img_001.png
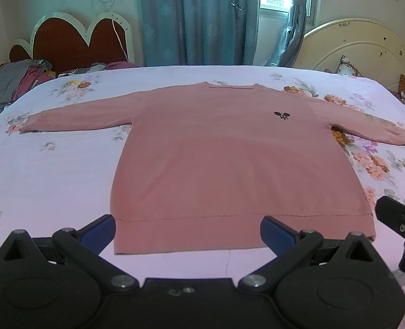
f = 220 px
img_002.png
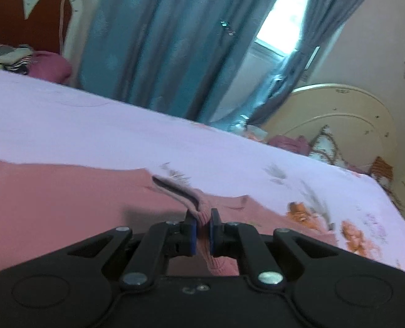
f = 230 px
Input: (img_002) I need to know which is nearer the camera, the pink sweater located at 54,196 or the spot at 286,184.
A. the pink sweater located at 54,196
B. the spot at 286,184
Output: A.
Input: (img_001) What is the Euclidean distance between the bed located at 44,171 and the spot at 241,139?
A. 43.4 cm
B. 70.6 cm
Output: A.
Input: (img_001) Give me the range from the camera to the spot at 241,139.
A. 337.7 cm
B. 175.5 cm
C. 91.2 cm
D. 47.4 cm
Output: D.
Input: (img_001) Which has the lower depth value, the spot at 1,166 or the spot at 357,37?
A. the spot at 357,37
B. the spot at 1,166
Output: B.
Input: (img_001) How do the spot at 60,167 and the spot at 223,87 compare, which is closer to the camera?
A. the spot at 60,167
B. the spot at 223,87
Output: A.
